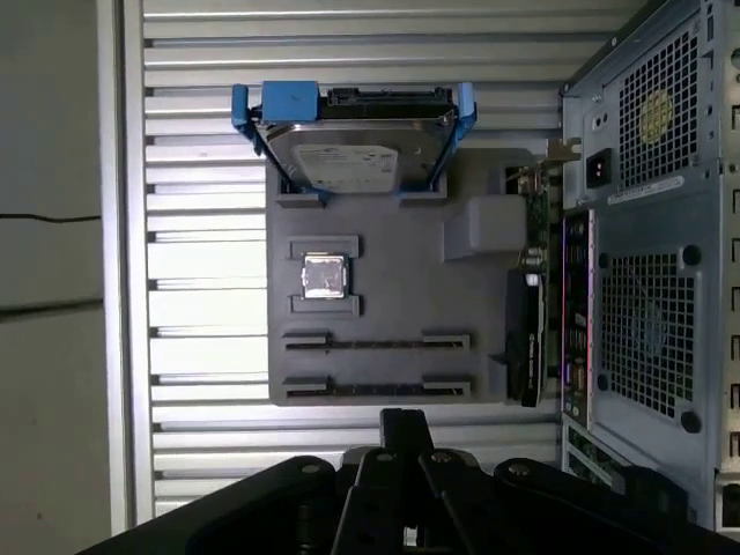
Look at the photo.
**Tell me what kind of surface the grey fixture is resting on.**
It rests on a ridged, silvery metal surface with long parallel grooves.

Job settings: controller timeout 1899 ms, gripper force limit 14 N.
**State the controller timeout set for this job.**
1899 ms

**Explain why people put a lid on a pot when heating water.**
A lid traps heat and steam, so the water boils sooner and uses less energy.

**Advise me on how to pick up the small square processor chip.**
Hold it gently by its edges.

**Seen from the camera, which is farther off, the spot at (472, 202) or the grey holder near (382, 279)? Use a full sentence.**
Of the spot at (472, 202) and the grey holder near (382, 279), the more remote from the camera is the grey holder near (382, 279).

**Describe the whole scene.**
A dark grey fixture holds computer parts, including a hard drive in a blue bracket, a small square chip and two long thin sticks. A metal computer case with mesh vents stands on the right. Black gripper fingers reach in from the bottom edge.

